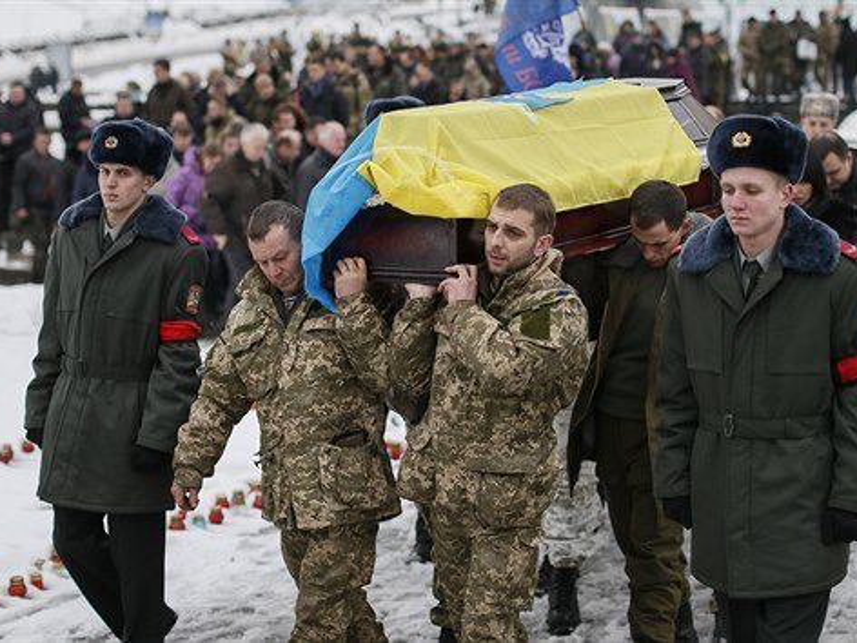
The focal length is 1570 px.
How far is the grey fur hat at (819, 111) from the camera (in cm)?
978.9
